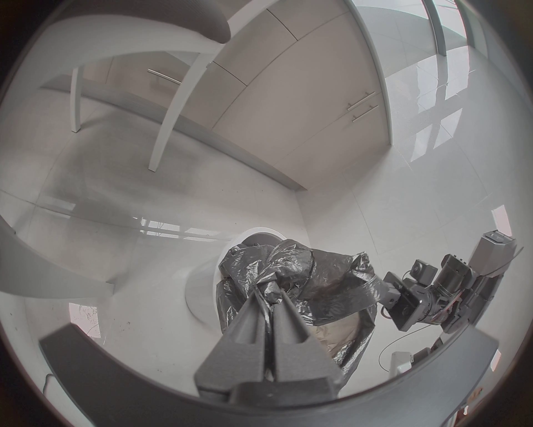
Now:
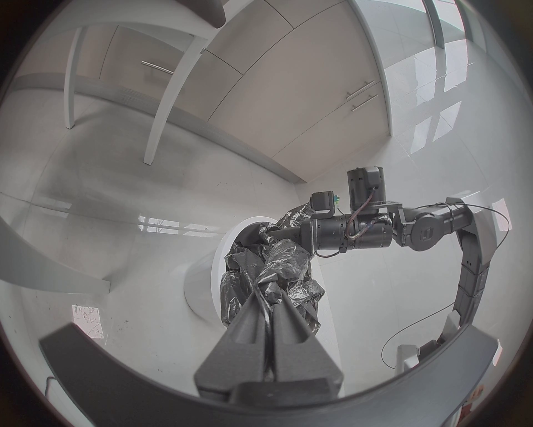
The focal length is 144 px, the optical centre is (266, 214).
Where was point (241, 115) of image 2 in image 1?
[244, 124]
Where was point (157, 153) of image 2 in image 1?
[162, 159]
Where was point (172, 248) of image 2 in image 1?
[174, 253]
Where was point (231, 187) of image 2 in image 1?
[233, 194]
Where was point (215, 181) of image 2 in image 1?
[217, 187]
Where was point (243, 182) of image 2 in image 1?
[245, 189]
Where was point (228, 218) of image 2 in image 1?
[229, 224]
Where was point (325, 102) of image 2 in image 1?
[326, 113]
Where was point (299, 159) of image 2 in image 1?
[300, 168]
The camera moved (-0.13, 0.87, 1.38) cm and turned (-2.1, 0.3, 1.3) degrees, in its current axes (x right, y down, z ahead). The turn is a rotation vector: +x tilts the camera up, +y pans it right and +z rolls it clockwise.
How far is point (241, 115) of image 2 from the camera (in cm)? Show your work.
In image 1: (244, 124)
Lens distortion: too large to triangulate
Depth by eye ~ 49.8 cm
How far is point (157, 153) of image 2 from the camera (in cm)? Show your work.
In image 1: (162, 159)
Lens distortion: too large to triangulate
Depth by eye ~ 40.4 cm
